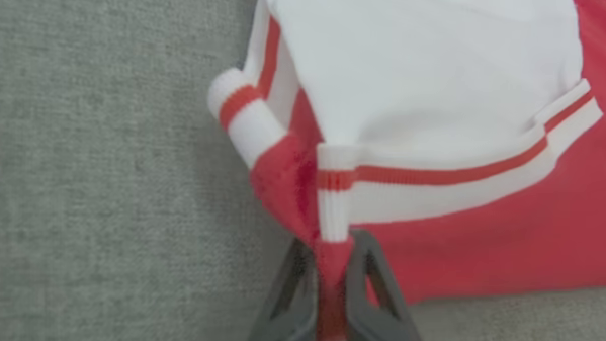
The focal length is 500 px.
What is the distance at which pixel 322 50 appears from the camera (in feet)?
0.442

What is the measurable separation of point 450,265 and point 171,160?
80mm

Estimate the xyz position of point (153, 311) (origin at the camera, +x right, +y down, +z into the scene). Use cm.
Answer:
(-3.1, 2.9, 9.9)

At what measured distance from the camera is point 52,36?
0.377 ft

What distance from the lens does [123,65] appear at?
12.1 cm

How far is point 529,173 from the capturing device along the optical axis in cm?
14.8

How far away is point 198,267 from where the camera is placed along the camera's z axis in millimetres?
108

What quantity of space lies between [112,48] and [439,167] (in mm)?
85

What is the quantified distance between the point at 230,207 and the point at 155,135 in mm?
24

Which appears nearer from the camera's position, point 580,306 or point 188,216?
point 188,216

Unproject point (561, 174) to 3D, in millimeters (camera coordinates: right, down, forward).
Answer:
(90, 1, 167)

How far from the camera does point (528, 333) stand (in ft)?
0.484

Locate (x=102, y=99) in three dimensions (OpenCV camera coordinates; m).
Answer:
(-0.045, -0.016, 0.114)

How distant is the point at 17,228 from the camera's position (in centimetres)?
9.4

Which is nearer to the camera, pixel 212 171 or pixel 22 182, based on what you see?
pixel 22 182

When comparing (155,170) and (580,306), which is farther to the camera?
(580,306)

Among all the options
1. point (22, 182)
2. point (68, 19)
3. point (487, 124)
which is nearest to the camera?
point (22, 182)

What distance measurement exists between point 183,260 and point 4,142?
42 millimetres

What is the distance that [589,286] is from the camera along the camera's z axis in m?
0.173

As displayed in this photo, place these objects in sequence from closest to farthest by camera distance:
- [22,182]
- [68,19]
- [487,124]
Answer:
[22,182], [68,19], [487,124]

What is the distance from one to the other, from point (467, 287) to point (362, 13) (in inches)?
3.47

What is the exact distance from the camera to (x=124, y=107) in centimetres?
11.6

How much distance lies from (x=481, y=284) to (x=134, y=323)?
3.90 inches
